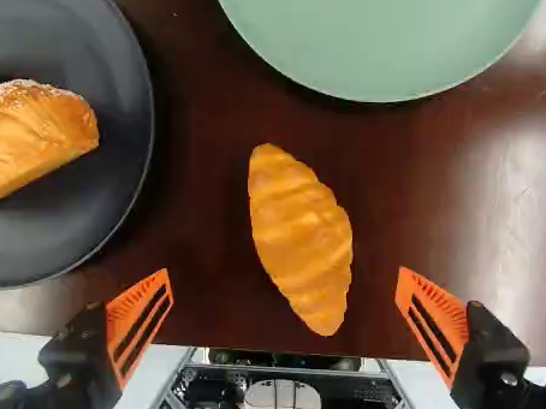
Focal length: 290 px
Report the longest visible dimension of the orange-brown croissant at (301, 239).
0.122 meters

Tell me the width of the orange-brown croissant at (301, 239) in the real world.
0.067 meters

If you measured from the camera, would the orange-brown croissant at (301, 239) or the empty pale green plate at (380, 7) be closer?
The orange-brown croissant

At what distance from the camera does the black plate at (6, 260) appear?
0.225 meters

